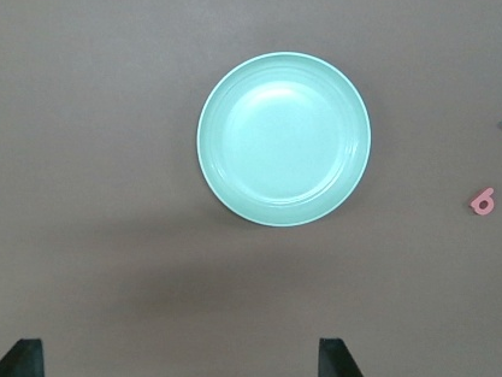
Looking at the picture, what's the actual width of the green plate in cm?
19.6cm

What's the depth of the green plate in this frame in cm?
54.3cm

